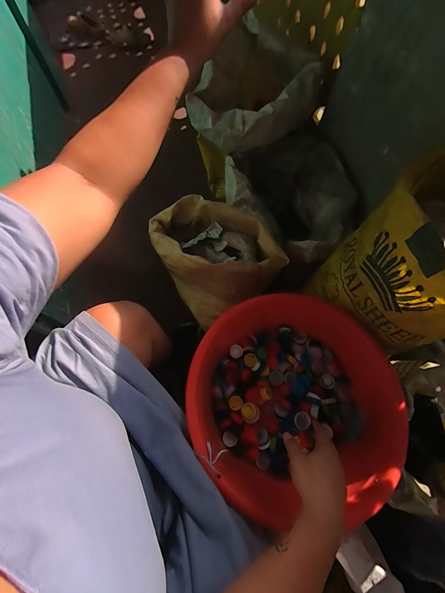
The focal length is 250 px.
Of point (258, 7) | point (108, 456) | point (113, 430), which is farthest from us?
point (258, 7)

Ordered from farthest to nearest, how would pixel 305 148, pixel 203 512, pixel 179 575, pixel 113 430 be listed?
pixel 305 148
pixel 203 512
pixel 179 575
pixel 113 430

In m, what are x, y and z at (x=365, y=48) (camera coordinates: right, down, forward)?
(0.353, -0.615, 0.614)

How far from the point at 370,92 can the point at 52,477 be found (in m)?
0.90

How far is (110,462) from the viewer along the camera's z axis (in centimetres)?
25.7

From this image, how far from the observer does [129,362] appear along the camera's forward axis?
42.0 cm

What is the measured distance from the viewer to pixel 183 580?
12.39 inches

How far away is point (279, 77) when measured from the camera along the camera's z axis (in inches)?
32.10

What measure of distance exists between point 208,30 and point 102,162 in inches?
7.71

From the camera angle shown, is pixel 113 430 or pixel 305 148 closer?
pixel 113 430

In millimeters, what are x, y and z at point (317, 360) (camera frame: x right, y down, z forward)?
(220, 150, 575)

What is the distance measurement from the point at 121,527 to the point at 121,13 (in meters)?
2.63

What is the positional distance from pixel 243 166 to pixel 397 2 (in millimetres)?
475

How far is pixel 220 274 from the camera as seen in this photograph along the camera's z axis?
62.6cm

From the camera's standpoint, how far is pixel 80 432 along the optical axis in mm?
235

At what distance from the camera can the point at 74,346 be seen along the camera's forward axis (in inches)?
15.40

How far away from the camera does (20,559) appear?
152 mm

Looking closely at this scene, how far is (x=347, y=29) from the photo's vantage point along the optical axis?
2.281ft

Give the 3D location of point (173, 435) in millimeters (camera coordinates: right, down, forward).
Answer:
(-83, 233, 415)

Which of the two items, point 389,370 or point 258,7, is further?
point 258,7

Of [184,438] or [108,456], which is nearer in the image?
[108,456]

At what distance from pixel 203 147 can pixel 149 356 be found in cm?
77.6

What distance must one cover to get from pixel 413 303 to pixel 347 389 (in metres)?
0.24
